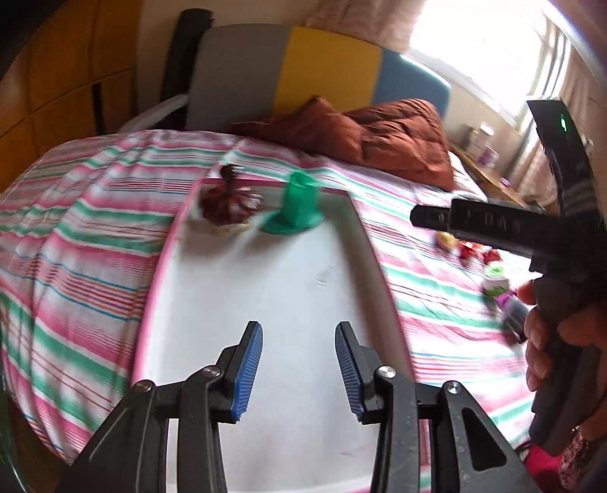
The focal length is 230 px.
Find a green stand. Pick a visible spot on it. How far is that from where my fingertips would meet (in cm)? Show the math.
Where the fingertips would meet: at (297, 326), depth ≈ 13.1 cm
Green stand: at (298, 214), depth ≈ 23.7 cm
Ahead = object depth − fingertip depth = 23.7 − 13.1 = 10.6 cm
Right of the fingertips ≈ 0.0 cm
Down from the fingertips ≈ -8.7 cm
Total distance = √(ahead² + right² + down²) = √(10.6² + 0.0² + (-8.7)²) = 13.7 cm
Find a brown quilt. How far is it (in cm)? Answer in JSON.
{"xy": [399, 137], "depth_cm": 42.5}
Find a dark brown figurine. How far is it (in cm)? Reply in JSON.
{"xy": [226, 204], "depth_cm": 20.9}
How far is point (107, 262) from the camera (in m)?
0.185
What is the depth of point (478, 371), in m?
0.185
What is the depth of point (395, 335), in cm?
17.1
